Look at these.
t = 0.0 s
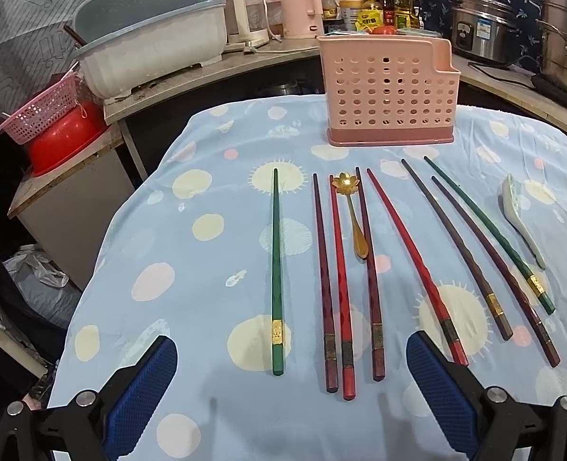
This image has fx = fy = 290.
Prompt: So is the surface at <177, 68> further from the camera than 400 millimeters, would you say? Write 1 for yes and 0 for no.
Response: 1

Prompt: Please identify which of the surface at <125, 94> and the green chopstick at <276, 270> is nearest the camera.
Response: green chopstick at <276, 270>

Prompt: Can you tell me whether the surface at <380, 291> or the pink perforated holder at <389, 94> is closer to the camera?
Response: surface at <380, 291>

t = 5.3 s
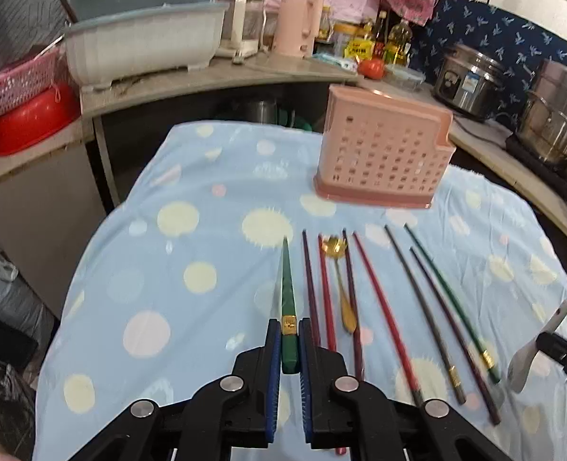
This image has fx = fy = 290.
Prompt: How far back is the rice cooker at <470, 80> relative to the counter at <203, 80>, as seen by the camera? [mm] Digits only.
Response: 195

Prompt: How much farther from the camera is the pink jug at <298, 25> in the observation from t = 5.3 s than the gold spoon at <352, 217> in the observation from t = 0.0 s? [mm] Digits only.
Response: 552

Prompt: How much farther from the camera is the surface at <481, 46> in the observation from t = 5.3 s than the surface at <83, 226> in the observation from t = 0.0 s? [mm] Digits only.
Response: 218

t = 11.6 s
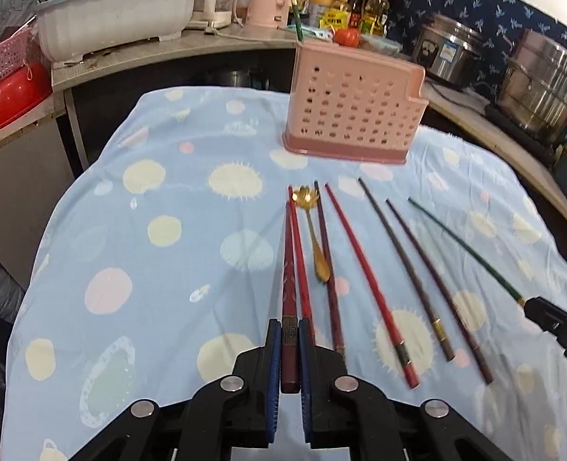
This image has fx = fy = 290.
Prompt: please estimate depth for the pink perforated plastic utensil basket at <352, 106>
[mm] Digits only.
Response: 344

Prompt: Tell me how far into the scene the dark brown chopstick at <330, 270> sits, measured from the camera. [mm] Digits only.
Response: 260

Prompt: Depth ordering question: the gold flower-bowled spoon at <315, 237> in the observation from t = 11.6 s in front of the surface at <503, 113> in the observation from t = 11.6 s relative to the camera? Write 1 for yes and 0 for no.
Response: 1

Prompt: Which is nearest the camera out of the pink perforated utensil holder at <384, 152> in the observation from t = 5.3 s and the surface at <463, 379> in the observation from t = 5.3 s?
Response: surface at <463, 379> in the observation from t = 5.3 s

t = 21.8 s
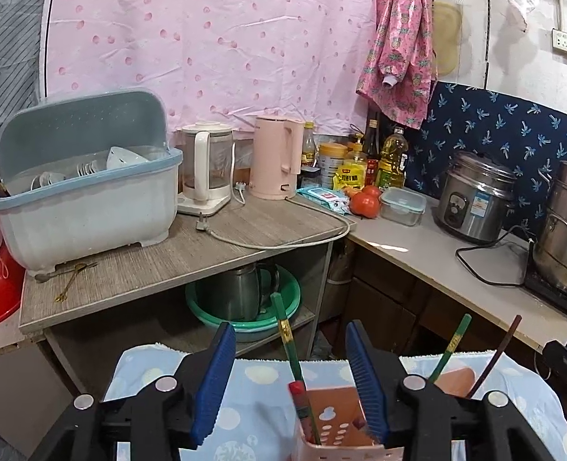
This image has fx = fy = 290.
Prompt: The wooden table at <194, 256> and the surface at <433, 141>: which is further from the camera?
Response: surface at <433, 141>

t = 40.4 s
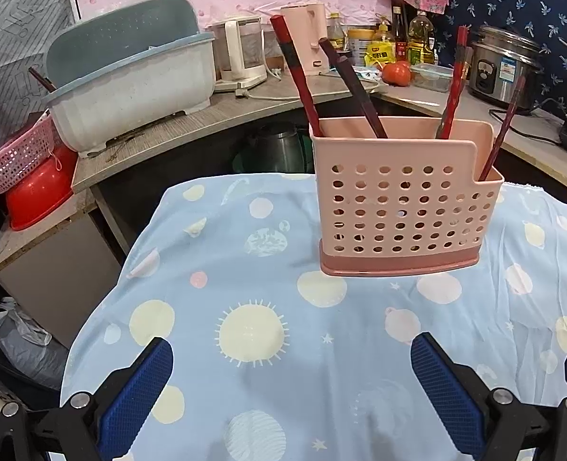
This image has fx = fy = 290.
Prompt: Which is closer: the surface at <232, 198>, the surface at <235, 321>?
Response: surface at <235, 321>

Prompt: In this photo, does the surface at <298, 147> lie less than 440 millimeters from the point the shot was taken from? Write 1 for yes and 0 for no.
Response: 0

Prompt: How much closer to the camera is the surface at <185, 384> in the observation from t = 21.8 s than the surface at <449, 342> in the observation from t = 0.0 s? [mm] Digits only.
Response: 96

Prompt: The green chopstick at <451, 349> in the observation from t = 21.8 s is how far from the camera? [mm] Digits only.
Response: 226

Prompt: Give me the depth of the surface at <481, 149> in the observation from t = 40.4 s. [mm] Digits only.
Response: 250

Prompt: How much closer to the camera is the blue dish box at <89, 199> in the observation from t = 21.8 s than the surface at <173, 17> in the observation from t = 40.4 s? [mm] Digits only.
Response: 152

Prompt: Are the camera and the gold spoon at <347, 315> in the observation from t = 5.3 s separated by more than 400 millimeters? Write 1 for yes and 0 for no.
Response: 0

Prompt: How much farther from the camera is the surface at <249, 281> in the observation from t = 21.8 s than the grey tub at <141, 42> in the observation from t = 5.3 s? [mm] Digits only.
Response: 294

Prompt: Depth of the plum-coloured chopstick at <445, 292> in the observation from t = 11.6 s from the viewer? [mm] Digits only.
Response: 263

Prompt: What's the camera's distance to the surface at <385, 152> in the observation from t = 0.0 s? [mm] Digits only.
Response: 355

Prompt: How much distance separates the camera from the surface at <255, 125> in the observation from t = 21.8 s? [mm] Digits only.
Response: 838

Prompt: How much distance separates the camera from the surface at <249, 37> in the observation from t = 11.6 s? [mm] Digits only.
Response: 676

